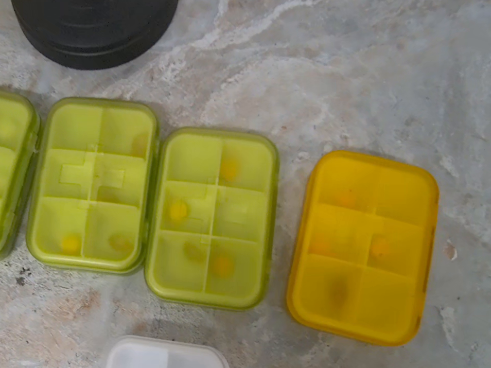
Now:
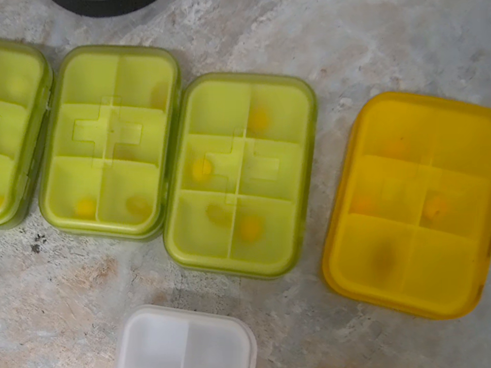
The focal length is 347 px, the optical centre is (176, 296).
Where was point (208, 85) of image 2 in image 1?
[184, 137]
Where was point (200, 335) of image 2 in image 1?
[179, 363]
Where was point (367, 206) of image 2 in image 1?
[323, 248]
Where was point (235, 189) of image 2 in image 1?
[209, 230]
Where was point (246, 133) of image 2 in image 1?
[218, 181]
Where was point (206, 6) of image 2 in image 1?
[181, 66]
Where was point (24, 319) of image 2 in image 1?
[8, 349]
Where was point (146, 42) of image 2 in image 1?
[127, 94]
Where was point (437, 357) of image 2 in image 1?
out of view
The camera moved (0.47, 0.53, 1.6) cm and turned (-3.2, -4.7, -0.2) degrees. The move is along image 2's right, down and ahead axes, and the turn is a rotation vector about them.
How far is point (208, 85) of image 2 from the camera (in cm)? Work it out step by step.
Same point in image 1: (184, 137)
Lens distortion: small, but non-square pixels can throw off triangulation
Depth by eye ≈ 18.6 cm
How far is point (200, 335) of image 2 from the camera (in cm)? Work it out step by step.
Same point in image 1: (179, 363)
Lens distortion: small
With the camera's turn undone = (179, 363) rotated by (3.2, 4.7, 0.2) degrees = (207, 343)
Parallax in y = 343 − 335 = 8 px, too small to triangulate
Depth by eye ≈ 17.5 cm
